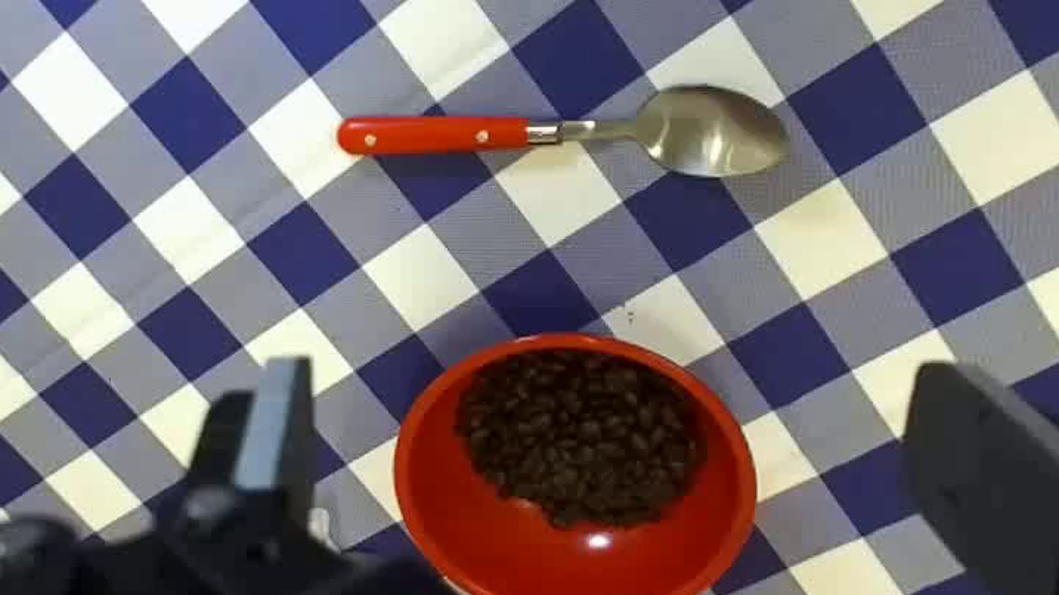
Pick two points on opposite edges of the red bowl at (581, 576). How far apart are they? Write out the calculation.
Real span ≈ 16.5 cm
Edge pixels: (396, 446), (752, 513)
Span in pixels = √((752 − 396)² + (513 − 446)²) = 362 px
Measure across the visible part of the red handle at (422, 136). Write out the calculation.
Real span ≈ 8.4 cm
Edge pixels: (337, 136), (526, 136)
Span in pixels = 526 − 337 = 189 px
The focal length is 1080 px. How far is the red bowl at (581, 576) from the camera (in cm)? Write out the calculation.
Depth = focal length × real span / span in pixels = 1080 × 16.5 / 362 = 49.2 cm
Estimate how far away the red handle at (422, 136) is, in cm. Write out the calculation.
Depth = focal length × real span / span in pixels = 1080 × 8.4 / 189 = 48.0 cm
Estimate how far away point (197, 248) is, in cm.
53.8
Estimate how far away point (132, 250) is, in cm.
54.6
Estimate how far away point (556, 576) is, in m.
0.54
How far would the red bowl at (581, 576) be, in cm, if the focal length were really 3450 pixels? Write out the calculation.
Depth = focal length × real span / span in pixels = 3450 × 16.5 / 362 = 157.3 cm
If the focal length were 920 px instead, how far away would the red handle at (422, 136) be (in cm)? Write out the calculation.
Depth = focal length × real span / span in pixels = 920 × 8.4 / 189 = 40.9 cm
